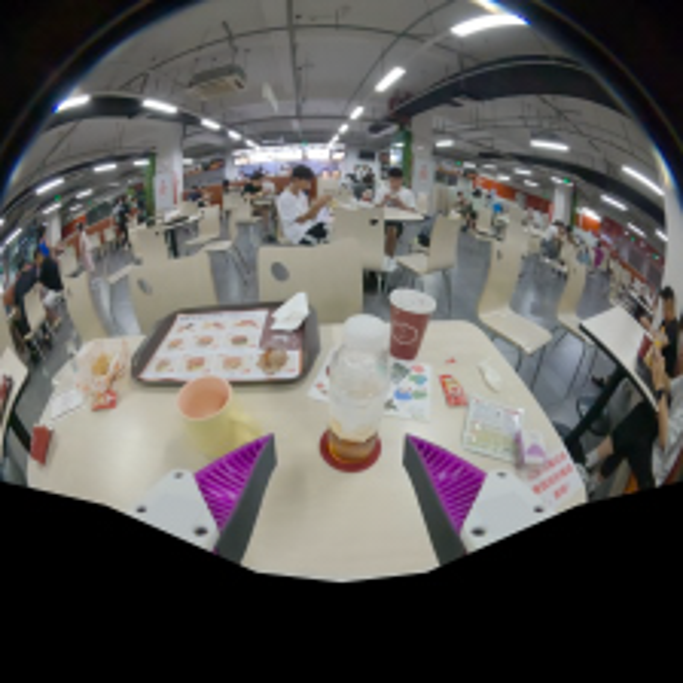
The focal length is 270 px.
- Which sits further from the lens, the bottle or the tall red paper cup near column 410, row 312? Use a full sentence.
- Between the tall red paper cup near column 410, row 312 and the bottle, the greater distance from the camera belongs to the tall red paper cup.
- How far from the camera would you say the tray near column 306, row 339 is (inches)? A rough figure will do. Use a full sentence.
- In camera coordinates, the tray near column 306, row 339 has a depth of 21 in.
- Find the distance between the tall red paper cup near column 410, row 312 and the tray near column 306, row 339. (in inches) A rough figure will do. Use a full sentence.
- distance from the tall red paper cup near column 410, row 312 to the tray near column 306, row 339 is roughly 8 in
- Tell me if the bottle is wider than 3.7 in.
- No
